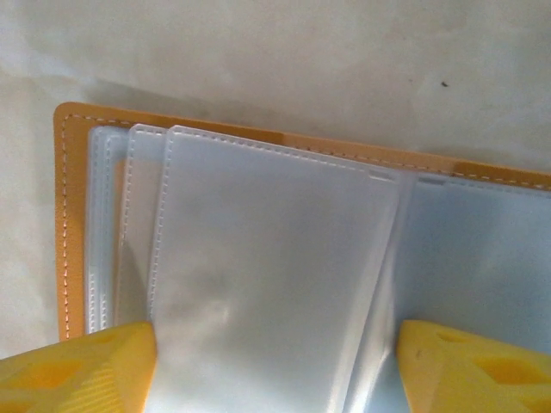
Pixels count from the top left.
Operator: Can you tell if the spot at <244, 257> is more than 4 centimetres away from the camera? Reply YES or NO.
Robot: YES
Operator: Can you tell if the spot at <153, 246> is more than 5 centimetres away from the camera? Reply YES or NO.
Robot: YES
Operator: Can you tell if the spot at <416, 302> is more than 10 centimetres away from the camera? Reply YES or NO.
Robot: NO
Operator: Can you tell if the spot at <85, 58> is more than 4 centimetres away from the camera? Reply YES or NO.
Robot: YES
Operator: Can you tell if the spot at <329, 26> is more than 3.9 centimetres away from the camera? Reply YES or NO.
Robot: YES
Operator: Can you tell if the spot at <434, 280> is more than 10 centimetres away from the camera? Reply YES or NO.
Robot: NO
